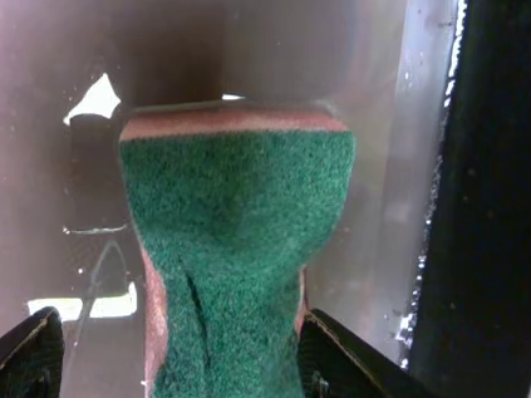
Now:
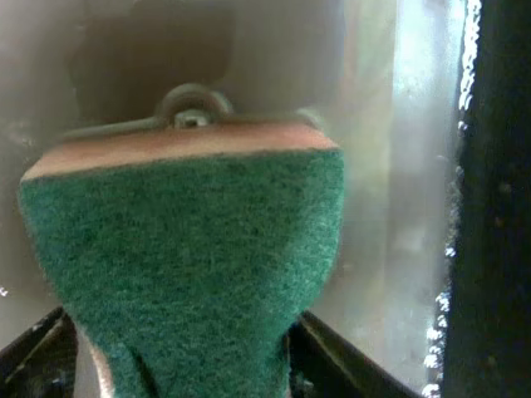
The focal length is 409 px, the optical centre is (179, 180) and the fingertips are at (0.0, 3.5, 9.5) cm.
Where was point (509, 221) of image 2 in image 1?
[473, 198]
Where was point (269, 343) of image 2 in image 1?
[287, 273]
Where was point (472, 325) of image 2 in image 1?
[441, 279]
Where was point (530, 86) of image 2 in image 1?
[495, 94]
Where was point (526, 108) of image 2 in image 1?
[491, 112]
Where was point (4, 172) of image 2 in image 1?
[85, 136]
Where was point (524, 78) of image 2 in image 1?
[491, 87]
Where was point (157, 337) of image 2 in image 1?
[209, 261]
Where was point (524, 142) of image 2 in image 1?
[488, 137]
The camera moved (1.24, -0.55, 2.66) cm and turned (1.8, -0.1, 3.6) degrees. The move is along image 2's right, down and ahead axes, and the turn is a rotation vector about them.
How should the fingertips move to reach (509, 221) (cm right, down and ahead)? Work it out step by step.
Same point in image 1: (473, 198)
Lens distortion: small
With the camera's turn undone = (473, 198) rotated by (-1.8, 0.1, -3.6) degrees = (475, 192)
Parallax in x = 475 - 509 = -34 px
Pixels from centre = 475 - 179 = 296 px
Depth = (focal length × move right - pixels from centre × move ahead) / parallax = (409 × 1.24 - 296 × 2.66) / (-34) = (507.16 - 787.36) / (-34) = -280.2 / (-34) = 8.2 cm
Right of the camera = (x - centre x) × depth / focal length = (509 - 179) × 8.2 / 409 = 6.6 cm
Down from the camera = (y - centre y) × depth / focal length = (221 - 180) × 8.2 / 409 = 0.8 cm
From the fingertips = (right, down, depth) - fingertips = (6.6, 0.8, 8.2) - (0.0, 3.5, 9.5) = (6.6, -2.7, -1.3) cm
If I closed now, would that point be between the fingertips? no
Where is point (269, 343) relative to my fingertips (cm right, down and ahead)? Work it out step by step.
Same point in image 1: (287, 273)
Lens distortion: small
With the camera's turn undone = (287, 273) rotated by (-1.8, 0.1, -3.6) degrees = (295, 280)
Parallax in y = 280 - 343 = -63 px
Pixels from centre = 280 - 180 = 100 px
Depth = (focal length × move down - pixels from centre × move ahead) / parallax = (409 × (-0.55) - 100 × 2.66) / (-63) = (-224.95 - 266) / (-63) = -490.95 / (-63) = 7.8 cm
Right of the camera = (x - centre x) × depth / focal length = (269 - 179) × 7.8 / 409 = 1.7 cm
Down from the camera = (y - centre y) × depth / focal length = (343 - 180) × 7.8 / 409 = 3.1 cm
From the fingertips = (right, down, depth) - fingertips = (1.7, 3.1, 7.8) - (0.0, 3.5, 9.5) = (1.7, -0.4, -1.7) cm
If I closed now, would that point be between the fingertips? maybe
